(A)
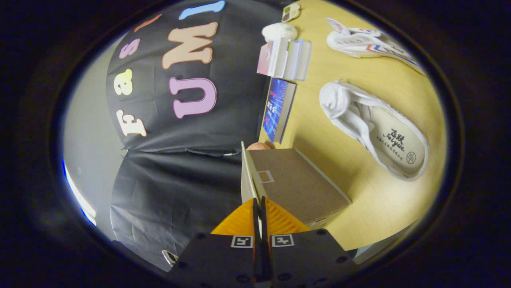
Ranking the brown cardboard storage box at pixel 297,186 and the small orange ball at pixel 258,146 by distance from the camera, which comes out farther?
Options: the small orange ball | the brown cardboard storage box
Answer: the small orange ball
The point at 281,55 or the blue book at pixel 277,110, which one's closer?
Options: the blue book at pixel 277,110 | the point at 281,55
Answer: the point at 281,55
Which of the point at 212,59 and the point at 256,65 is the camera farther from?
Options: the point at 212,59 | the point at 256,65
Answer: the point at 256,65
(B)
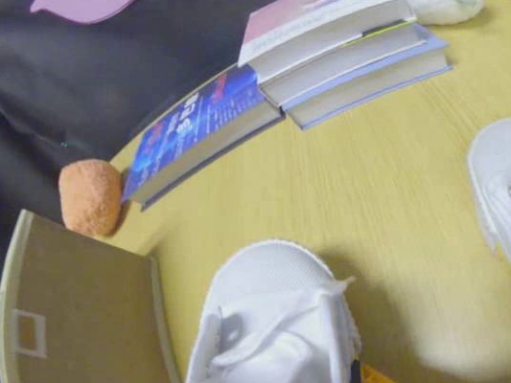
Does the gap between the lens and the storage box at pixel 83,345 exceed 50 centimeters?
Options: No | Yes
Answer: No
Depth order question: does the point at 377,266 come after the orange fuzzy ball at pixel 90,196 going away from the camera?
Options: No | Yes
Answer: No
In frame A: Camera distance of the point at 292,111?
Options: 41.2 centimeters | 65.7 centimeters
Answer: 41.2 centimeters
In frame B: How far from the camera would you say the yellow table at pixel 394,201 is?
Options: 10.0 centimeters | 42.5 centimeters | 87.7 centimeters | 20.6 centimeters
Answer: 20.6 centimeters
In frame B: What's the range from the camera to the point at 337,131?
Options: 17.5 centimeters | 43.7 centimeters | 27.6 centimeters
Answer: 27.6 centimeters
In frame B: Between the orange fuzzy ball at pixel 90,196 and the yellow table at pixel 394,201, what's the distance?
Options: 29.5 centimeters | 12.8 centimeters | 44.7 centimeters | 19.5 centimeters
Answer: 44.7 centimeters
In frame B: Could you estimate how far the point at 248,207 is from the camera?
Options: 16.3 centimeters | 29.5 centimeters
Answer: 29.5 centimeters
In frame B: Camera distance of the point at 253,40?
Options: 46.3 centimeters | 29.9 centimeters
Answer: 29.9 centimeters
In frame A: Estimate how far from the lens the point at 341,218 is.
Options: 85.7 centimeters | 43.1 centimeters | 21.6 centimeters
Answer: 21.6 centimeters
